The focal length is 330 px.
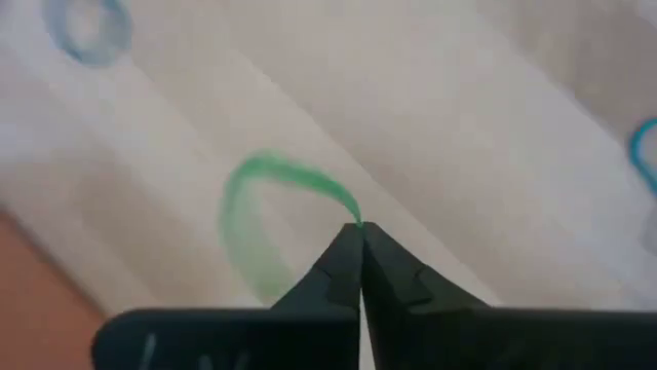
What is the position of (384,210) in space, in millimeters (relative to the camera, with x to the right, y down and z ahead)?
(29, 12, 171)

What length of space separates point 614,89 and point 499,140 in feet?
0.174

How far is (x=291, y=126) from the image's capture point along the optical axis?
0.174 metres

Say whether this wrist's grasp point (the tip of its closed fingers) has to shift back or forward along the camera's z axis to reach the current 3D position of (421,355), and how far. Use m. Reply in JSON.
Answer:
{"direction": "back", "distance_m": 0.053}

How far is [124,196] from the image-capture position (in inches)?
7.56

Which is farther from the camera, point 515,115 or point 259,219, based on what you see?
point 259,219

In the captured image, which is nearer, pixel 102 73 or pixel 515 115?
pixel 515 115

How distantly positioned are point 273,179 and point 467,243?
0.341 feet

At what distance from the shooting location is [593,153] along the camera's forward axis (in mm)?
154

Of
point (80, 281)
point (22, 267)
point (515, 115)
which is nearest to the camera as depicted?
point (515, 115)

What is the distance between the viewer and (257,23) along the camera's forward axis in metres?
0.171

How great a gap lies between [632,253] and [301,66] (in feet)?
0.598

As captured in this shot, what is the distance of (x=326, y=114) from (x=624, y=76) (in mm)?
136

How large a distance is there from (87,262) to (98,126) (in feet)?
0.268

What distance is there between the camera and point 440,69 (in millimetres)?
160

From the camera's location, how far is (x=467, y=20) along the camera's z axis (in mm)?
156

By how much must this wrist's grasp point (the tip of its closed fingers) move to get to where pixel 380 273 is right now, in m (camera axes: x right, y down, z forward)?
(0.002, 0.002, -0.031)

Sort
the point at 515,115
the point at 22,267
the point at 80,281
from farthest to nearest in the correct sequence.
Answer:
1. the point at 80,281
2. the point at 22,267
3. the point at 515,115

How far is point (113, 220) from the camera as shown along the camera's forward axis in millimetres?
195

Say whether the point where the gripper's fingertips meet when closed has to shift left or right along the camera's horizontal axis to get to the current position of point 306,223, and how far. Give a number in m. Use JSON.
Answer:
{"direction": "left", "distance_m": 0.021}

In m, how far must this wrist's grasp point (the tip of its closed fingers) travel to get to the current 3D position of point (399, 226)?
0.067

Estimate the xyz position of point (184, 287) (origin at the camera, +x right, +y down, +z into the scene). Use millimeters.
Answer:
(-82, 58, 192)

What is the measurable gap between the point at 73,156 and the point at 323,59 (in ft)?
0.514

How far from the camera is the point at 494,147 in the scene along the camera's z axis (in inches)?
6.30

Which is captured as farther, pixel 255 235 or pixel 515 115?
pixel 255 235

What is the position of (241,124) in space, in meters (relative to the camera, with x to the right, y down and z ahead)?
(-0.045, -0.032, 0.178)

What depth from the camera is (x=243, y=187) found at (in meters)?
0.181
